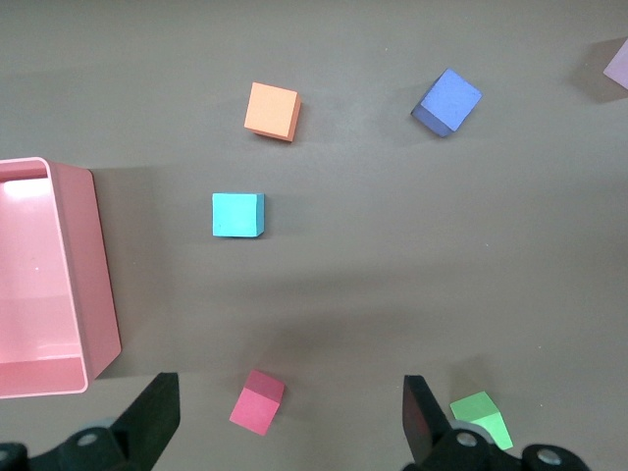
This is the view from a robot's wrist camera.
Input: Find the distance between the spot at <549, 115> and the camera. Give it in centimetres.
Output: 54.8 centimetres or so.
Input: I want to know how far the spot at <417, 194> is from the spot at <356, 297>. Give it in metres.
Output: Roughly 0.183 metres.
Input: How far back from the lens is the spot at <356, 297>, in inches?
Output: 23.4 inches.
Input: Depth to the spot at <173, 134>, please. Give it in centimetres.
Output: 56.9 centimetres from the camera.
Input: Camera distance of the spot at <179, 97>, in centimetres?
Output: About 56.1 centimetres.
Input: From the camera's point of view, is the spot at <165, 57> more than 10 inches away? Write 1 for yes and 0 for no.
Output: 1
